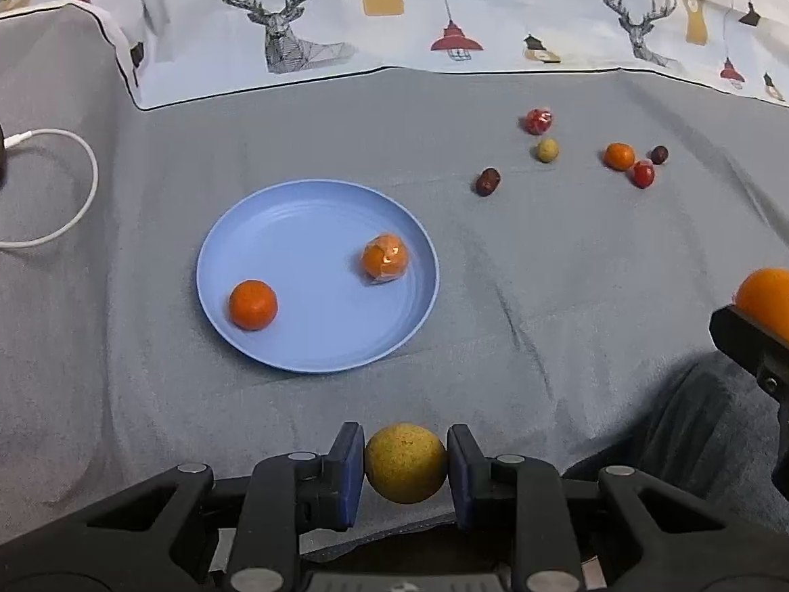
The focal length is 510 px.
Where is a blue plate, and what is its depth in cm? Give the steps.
Position in the image: (300, 235)
Endpoints: (197, 283), (437, 268)
Size in the image = sqrt((437 - 197)^2 + (283 - 268)^2) = 240 px
Actual size: about 20.1 cm
Depth = focal length * actual size / size in the image = 510 * 20.1 / 240 = 42.7 cm
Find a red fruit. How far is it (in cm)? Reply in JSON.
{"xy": [643, 172], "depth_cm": 55.1}
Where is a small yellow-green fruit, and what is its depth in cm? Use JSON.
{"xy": [406, 455], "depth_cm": 12.6}
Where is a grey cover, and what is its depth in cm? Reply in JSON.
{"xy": [44, 379], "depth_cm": 25.6}
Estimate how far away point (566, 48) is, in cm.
71.1
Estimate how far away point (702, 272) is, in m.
0.492
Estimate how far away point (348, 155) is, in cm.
52.3
